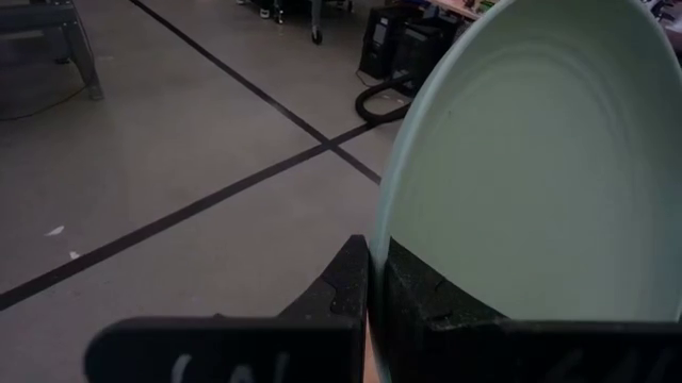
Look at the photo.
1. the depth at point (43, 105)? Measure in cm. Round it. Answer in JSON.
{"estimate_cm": 204}
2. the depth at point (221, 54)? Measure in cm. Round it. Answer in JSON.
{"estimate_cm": 291}
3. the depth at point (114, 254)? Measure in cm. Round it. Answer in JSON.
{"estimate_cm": 146}
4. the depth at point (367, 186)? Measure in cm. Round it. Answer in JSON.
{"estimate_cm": 205}
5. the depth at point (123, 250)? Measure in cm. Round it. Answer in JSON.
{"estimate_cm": 148}
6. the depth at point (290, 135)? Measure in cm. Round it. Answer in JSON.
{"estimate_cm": 229}
